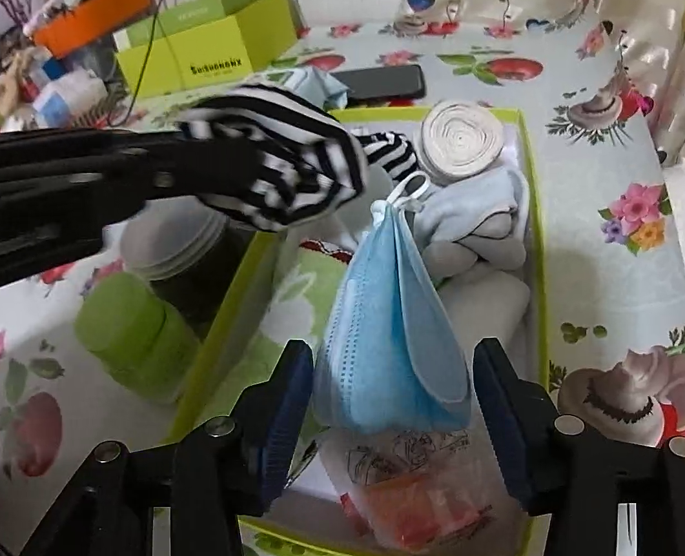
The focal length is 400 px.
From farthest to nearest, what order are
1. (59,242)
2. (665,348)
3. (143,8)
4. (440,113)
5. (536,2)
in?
(143,8) > (536,2) > (440,113) > (665,348) > (59,242)

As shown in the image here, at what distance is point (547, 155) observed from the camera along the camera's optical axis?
265 mm

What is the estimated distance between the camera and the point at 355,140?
0.147 metres

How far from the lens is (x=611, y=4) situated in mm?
325

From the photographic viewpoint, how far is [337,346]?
124mm

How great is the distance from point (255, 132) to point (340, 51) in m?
0.434

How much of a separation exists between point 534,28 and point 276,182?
0.506 meters

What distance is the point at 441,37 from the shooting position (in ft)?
1.502

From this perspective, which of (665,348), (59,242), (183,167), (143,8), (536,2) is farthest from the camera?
(143,8)

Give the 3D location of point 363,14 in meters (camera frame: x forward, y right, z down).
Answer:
(0.525, 0.022, -0.412)

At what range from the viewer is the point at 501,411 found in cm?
8.7

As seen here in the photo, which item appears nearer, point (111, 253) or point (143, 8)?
point (111, 253)

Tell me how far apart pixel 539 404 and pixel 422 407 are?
0.041 metres

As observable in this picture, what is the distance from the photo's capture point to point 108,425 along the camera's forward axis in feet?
0.678

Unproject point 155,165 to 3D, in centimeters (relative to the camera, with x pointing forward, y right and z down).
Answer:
(10.8, -5.7, -3.3)

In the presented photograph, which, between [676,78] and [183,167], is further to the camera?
[676,78]

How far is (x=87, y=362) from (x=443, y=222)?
10.12 inches

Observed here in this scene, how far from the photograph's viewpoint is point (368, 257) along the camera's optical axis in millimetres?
140

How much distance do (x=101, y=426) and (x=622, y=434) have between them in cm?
28.9

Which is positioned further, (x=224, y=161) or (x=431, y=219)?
(x=431, y=219)

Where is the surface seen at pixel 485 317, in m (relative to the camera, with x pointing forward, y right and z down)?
(0.172, 0.065, 0.018)

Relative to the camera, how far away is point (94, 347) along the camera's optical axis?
0.168 metres
